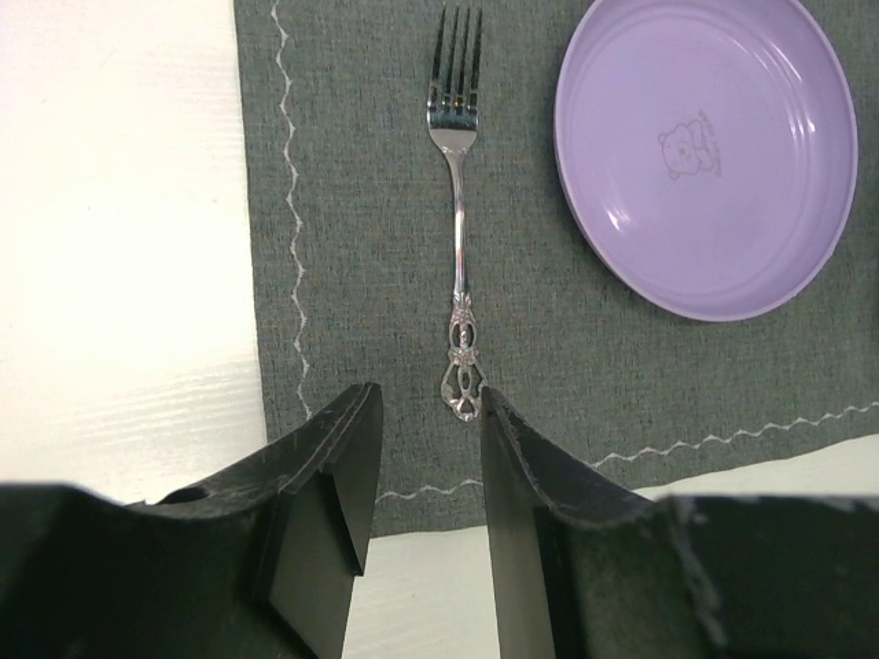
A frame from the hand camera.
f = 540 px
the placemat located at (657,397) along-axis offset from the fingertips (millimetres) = 88
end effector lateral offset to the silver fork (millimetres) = 7 right
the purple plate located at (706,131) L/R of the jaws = right
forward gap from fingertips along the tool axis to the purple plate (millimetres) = 213
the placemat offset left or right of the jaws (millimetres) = 127 right
